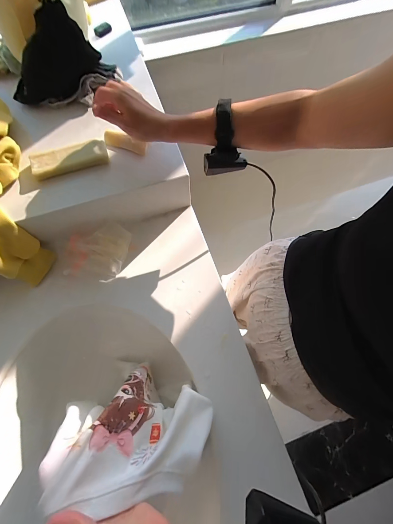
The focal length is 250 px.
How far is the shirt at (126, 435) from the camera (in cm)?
34.4
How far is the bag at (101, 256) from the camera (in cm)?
47.9
